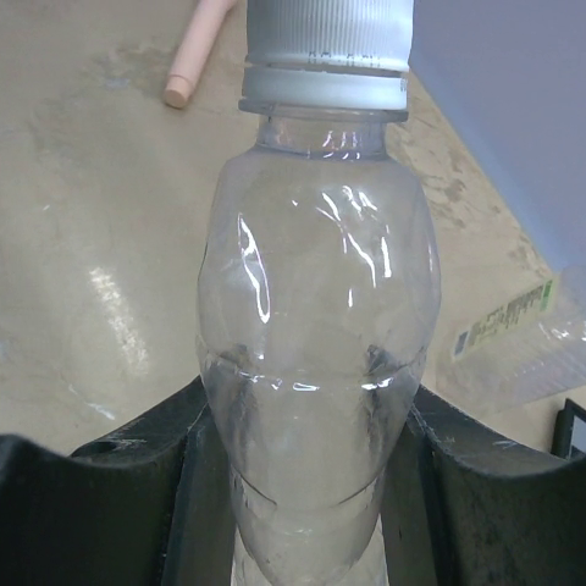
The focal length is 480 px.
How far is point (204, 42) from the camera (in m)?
0.552
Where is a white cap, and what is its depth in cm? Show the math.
Location: (321, 54)
Edge pixels: (249, 51), (407, 55)
Span in the image = sqrt((407 - 249)^2 + (55 - 51)^2) = 158 px
Actual span ≈ 2.6 cm
Depth = focal length * actual span / span in the image = 480 * 2.6 / 158 = 7.9 cm
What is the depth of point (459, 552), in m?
0.061
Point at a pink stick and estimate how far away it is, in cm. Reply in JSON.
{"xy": [188, 54], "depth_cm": 53.3}
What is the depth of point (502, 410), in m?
0.496
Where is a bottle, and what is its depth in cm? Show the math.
Location: (574, 330)
Edge pixels: (541, 284), (575, 386)
Span in the image = sqrt((575 - 541)^2 + (386 - 284)^2) = 108 px
Actual span ≈ 9.0 cm
Depth = focal length * actual span / span in the image = 480 * 9.0 / 108 = 40.0 cm
